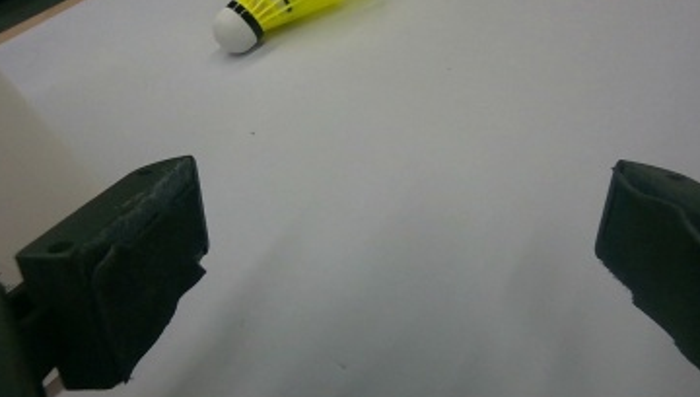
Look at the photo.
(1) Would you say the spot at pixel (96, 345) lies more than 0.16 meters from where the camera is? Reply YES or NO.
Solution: NO
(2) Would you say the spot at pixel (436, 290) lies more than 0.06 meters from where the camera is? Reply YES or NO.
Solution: YES
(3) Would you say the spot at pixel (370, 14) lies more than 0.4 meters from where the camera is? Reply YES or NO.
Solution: NO
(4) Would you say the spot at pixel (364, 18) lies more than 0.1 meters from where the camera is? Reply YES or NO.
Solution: YES
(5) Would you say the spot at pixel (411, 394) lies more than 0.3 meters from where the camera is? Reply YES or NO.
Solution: NO
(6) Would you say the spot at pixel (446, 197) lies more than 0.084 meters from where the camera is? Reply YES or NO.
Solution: YES
